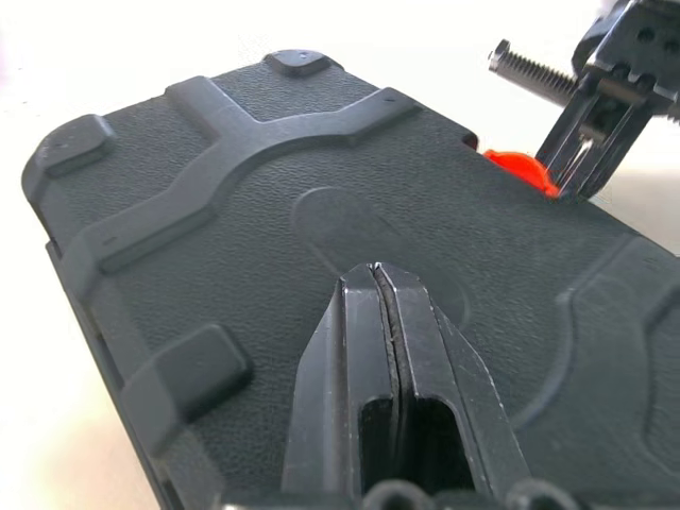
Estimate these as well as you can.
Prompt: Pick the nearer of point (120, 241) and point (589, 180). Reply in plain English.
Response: Point (120, 241) is closer to the camera.

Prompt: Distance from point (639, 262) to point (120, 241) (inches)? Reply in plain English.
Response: Close to 6.3 inches.

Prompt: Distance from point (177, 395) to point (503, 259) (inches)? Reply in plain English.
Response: Around 3.8 inches.

